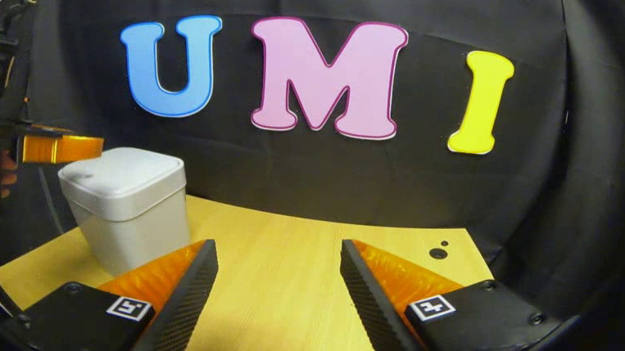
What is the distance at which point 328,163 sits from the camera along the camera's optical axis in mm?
678

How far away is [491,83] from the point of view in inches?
20.11

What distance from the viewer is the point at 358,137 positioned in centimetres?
62.5

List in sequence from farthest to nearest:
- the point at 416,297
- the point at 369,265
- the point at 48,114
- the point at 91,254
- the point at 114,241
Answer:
the point at 48,114
the point at 91,254
the point at 114,241
the point at 369,265
the point at 416,297

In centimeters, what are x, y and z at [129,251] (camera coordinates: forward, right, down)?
(34.5, -29.4, 16.1)

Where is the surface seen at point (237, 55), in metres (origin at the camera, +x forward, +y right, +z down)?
(0.549, -0.176, -0.326)

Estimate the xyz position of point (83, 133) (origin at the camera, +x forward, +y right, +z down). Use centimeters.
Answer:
(69.9, -85.2, -14.1)

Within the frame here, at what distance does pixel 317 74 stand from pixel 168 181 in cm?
40.6

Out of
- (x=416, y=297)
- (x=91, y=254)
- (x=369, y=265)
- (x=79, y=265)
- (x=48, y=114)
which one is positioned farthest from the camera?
(x=48, y=114)

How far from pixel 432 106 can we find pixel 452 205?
0.351 meters

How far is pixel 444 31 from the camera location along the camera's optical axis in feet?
1.543

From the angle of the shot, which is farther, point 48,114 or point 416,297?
point 48,114

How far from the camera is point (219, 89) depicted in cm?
59.9

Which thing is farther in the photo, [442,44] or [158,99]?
[158,99]

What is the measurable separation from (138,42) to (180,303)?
0.770 meters

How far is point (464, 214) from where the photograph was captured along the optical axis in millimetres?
724

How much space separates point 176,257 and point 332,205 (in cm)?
65.2

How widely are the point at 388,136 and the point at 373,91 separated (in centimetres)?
12.8

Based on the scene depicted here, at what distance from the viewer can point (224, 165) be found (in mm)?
731

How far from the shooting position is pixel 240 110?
62.6cm

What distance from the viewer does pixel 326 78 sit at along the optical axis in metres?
0.555

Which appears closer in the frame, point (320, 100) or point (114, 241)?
point (114, 241)

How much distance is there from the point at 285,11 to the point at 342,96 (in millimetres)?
264
